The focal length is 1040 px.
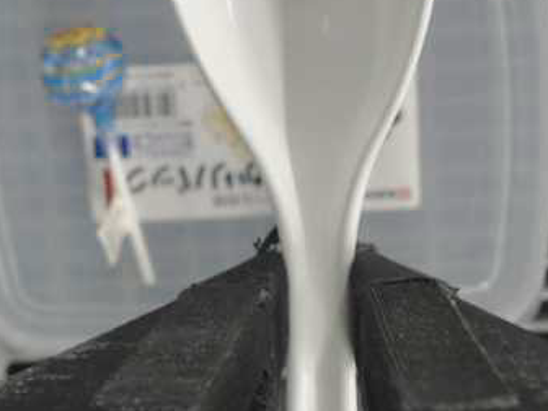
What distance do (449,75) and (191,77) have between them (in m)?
0.089

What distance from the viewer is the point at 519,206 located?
36.3 cm

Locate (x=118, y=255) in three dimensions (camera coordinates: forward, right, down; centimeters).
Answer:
(37.0, -5.5, 1.8)

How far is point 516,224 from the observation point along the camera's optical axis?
364 millimetres

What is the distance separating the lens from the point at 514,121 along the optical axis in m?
0.358

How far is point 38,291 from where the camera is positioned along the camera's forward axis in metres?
0.374

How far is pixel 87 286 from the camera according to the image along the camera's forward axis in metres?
0.374

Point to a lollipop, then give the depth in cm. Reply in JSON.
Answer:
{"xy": [83, 64], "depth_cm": 33.4}

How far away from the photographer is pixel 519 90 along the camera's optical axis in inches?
14.02

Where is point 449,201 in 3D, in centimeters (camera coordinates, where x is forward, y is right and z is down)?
(36.4, 6.2, -0.1)

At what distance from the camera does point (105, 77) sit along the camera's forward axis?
0.338m

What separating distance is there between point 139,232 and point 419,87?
0.360 feet

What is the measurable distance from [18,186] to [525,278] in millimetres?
182

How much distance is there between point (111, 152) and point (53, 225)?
0.037m

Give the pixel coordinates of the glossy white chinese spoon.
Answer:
(296, 41)

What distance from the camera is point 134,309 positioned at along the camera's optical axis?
1.227 feet
